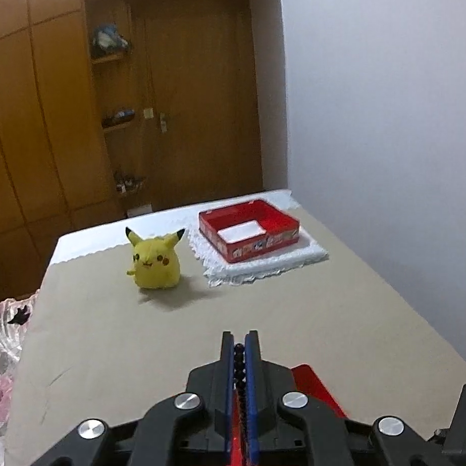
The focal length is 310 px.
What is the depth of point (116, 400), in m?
0.53
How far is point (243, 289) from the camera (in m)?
0.79
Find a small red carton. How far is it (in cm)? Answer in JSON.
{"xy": [259, 218], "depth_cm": 106.3}
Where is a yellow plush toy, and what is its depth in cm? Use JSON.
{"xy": [155, 264], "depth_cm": 73.9}
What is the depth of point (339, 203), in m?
1.85
